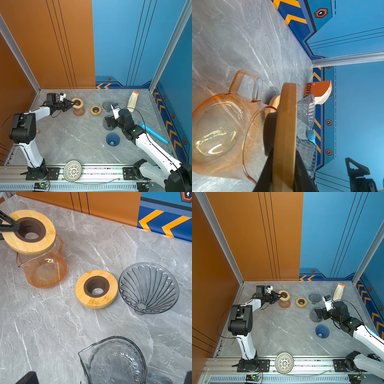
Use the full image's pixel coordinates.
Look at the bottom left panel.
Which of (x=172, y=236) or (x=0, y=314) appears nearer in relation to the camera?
(x=0, y=314)

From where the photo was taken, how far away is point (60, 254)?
45.7 centimetres

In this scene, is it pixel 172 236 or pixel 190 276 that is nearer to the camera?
pixel 190 276

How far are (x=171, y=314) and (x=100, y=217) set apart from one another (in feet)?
1.476

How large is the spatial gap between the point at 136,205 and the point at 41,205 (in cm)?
39.2

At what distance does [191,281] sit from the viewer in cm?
35.0

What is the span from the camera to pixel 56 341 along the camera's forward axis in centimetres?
30.6

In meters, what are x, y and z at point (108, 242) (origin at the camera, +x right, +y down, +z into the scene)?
(0.045, -0.133, 0.466)

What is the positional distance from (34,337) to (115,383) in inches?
7.35

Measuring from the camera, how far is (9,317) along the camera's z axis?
13.93 inches

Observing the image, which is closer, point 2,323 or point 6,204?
point 2,323

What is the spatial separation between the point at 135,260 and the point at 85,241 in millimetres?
174

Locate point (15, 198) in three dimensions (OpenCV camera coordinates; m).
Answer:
(-0.341, -0.362, 0.693)

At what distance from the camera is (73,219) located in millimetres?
560

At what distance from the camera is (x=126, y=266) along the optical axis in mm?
402

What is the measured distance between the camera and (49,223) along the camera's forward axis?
342 millimetres

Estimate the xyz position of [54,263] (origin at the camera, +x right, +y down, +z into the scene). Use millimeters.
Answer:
(-115, -64, 429)

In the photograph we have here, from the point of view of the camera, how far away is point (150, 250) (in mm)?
430

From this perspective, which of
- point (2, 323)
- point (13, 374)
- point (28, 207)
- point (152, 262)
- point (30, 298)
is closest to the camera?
point (13, 374)

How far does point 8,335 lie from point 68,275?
0.187 metres

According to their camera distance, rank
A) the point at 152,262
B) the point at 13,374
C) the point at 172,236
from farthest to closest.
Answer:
the point at 172,236
the point at 152,262
the point at 13,374

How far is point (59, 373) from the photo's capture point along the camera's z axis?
10.66 inches

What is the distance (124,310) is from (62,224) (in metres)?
0.385
